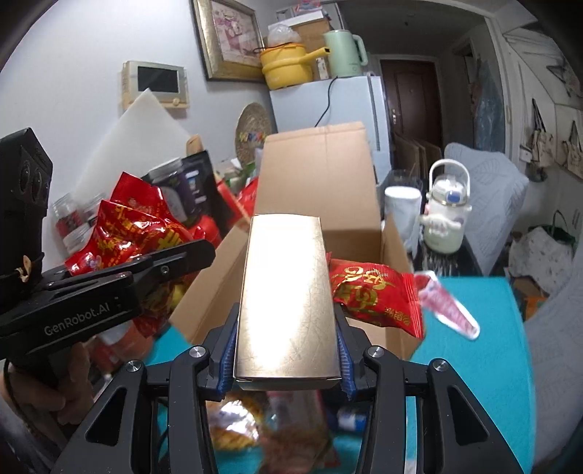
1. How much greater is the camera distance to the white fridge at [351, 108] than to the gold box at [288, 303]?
Roughly 68.8 centimeters
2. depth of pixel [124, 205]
Roughly 11.5 centimeters
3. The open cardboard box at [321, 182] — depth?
Roughly 39.7 centimeters
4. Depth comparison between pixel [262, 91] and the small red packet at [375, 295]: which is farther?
Pixel [262, 91]
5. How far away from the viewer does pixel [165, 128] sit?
Roughly 48.4 centimeters
